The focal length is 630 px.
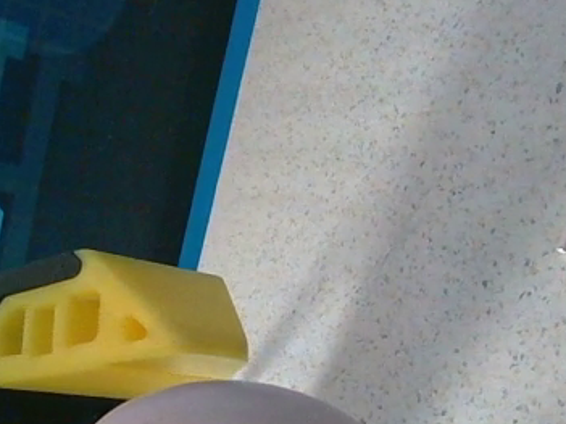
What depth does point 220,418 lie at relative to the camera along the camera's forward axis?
0.07 meters

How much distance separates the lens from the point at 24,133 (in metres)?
0.66

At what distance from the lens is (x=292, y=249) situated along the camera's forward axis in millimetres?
522

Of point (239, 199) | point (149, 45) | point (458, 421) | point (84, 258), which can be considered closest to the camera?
point (84, 258)

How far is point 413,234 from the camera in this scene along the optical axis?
404 millimetres

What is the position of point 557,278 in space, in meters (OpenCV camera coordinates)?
(0.131, 0.032, 0.311)

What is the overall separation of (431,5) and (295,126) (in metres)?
0.16

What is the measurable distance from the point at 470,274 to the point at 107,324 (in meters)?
0.28

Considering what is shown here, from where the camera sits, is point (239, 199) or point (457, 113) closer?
point (457, 113)

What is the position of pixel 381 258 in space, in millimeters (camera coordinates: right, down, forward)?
(64, 32, 424)

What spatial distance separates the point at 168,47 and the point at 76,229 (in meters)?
0.23

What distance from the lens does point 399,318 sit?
0.40 m

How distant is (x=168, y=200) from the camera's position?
0.74m

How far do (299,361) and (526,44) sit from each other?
0.856 feet

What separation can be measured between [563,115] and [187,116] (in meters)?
0.49

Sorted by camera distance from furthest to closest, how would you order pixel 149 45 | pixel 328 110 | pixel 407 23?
pixel 149 45 > pixel 328 110 > pixel 407 23

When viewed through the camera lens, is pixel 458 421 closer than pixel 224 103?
Yes

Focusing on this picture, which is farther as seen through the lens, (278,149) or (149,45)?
(149,45)

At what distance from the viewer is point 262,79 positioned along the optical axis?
2.105ft

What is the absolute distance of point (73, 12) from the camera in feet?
2.23

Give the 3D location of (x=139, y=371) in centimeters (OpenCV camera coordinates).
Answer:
(-2.7, 3.0, 11.4)

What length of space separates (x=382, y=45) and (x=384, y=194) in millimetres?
115

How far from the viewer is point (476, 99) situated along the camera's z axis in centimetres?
38.7
